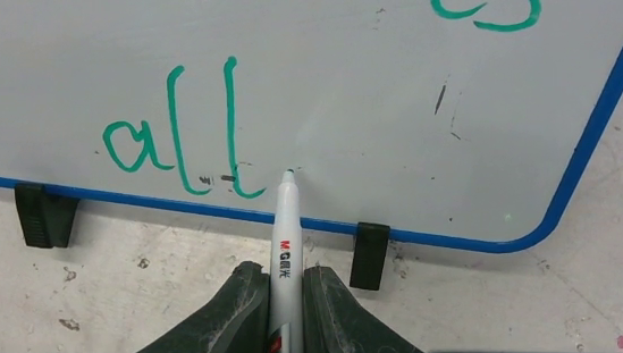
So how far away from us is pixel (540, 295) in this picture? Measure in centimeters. 22.2cm
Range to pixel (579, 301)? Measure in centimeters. 22.0cm
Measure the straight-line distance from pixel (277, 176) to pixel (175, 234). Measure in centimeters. 7.1cm
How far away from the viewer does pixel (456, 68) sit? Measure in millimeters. 161mm
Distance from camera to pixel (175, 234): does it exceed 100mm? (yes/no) yes
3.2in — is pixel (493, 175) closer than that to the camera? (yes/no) no
